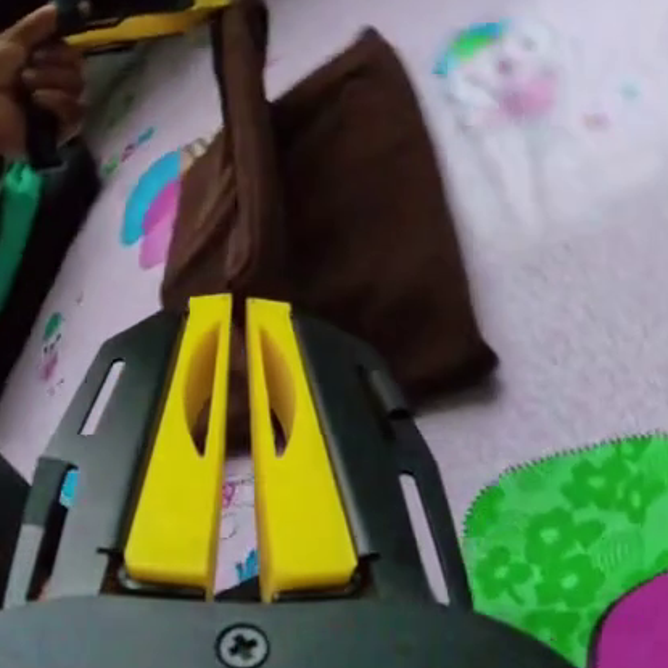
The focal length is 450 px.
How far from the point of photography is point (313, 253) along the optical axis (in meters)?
0.37

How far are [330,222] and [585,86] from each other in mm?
236

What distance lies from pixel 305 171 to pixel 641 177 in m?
0.28

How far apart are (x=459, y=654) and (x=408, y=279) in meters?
0.28

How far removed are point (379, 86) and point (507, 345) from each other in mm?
267

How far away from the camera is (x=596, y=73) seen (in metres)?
0.29

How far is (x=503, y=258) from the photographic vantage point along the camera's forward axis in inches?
11.89

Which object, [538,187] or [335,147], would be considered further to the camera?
[335,147]

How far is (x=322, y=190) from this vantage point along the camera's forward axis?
0.39 metres

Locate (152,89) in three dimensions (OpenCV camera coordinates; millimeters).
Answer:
(-375, -523, 819)

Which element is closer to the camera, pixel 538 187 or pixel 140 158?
pixel 538 187

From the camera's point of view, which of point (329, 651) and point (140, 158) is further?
point (140, 158)

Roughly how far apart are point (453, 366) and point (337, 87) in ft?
0.97

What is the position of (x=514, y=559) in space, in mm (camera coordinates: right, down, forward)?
(108, 130, 240)

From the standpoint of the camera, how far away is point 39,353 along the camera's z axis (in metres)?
0.72

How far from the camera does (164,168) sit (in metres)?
0.64

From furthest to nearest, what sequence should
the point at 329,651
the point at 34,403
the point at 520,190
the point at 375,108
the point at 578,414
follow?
the point at 34,403, the point at 375,108, the point at 520,190, the point at 578,414, the point at 329,651

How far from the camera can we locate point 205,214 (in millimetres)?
462

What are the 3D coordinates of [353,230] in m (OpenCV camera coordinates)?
(0.017, -0.082, 0.357)

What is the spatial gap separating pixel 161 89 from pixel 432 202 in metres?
0.73

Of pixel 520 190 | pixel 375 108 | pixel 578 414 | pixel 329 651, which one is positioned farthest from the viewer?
pixel 375 108

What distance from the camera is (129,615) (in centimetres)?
4.6

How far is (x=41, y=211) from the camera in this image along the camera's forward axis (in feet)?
2.44
